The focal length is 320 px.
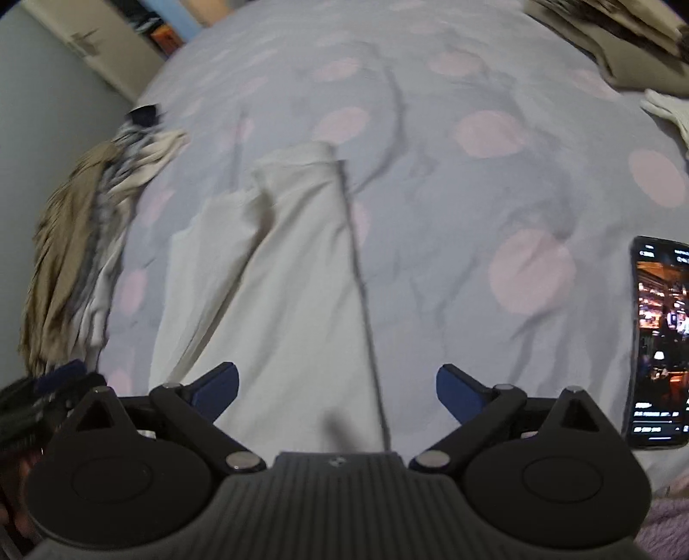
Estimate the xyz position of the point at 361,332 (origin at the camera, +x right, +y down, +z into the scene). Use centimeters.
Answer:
(1.5, 3.1, 23.8)

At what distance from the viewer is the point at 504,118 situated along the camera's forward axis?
263mm

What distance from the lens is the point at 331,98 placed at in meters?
0.372

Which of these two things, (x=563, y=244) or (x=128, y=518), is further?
(x=563, y=244)

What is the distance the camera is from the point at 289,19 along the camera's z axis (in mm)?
604

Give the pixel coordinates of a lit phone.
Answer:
[661,340]

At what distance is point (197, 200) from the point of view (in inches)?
15.72

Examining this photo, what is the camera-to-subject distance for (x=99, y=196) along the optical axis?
411 millimetres

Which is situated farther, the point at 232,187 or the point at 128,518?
the point at 232,187

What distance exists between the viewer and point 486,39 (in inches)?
12.52

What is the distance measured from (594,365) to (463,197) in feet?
0.560

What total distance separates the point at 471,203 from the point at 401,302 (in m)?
0.103

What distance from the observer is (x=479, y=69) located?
0.985 feet

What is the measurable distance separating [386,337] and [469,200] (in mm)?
134

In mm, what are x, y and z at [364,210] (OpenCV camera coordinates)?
(21, -73, 283)

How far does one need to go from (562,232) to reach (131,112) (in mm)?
876

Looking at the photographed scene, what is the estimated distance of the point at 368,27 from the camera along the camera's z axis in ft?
1.423
